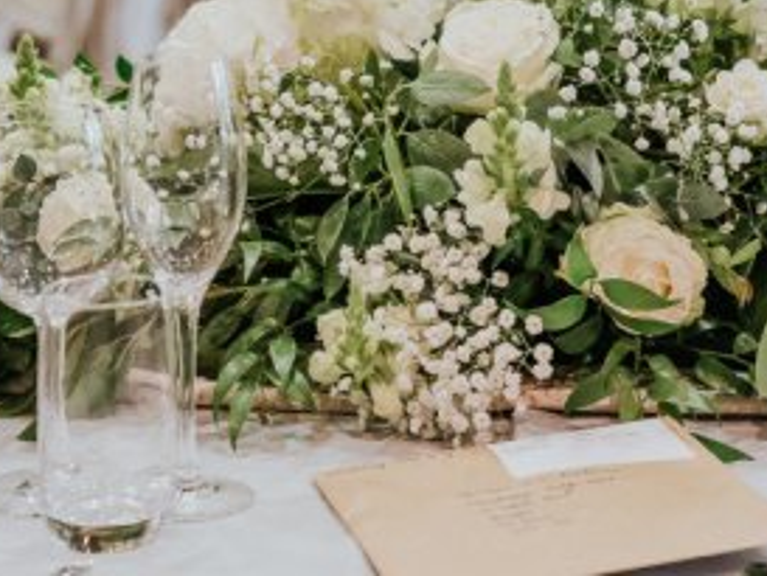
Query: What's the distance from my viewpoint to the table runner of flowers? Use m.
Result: Approximately 1.67m.
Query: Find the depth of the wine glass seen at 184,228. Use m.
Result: Depth: 1.52m.
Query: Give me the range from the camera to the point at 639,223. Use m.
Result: About 1.63m from the camera.
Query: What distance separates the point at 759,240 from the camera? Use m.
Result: 1.65m or so.
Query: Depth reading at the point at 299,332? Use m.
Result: 1.67m, roughly.
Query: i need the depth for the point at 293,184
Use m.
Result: Its depth is about 1.68m.
